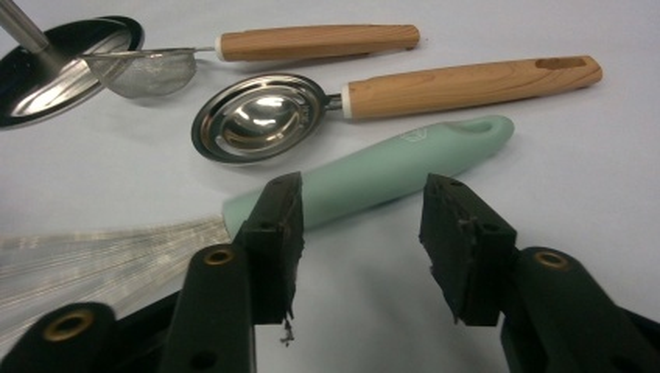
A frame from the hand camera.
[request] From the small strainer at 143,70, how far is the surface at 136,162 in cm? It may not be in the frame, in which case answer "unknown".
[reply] 5.5
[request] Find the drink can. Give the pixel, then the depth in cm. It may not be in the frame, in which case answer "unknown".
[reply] unknown
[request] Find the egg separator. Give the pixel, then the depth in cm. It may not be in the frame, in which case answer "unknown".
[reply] 257,117, 18.2cm
